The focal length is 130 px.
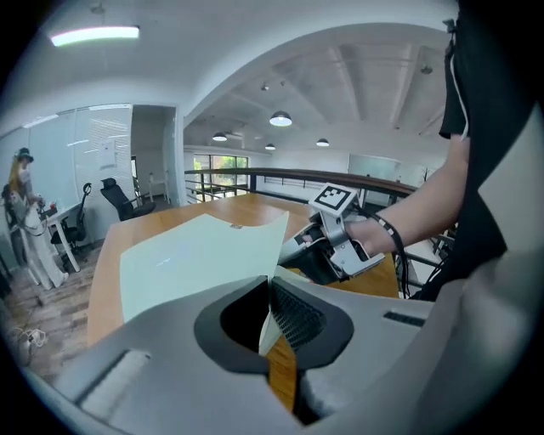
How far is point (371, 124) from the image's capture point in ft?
12.816

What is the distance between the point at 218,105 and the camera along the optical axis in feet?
11.245

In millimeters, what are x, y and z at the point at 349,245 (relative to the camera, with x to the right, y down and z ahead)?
(123, 49, 174)

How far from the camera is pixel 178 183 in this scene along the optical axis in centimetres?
233.2

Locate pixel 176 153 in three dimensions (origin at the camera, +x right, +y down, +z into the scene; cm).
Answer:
(-187.6, -122.6, 209.5)

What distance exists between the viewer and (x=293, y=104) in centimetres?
362.3

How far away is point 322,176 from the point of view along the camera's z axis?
0.858 meters

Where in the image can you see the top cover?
(195, 254)

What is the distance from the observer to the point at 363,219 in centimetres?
20.7

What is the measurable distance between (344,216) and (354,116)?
20.474 feet

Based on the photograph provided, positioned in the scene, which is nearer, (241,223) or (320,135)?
(241,223)

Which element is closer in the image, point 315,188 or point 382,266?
point 382,266

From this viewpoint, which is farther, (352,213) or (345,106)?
(345,106)

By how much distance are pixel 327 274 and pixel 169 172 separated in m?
3.719

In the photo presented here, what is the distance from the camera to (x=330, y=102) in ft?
10.633

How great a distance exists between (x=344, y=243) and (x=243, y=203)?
2.284 feet

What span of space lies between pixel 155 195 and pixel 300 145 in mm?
6949

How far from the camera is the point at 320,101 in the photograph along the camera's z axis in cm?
328.7
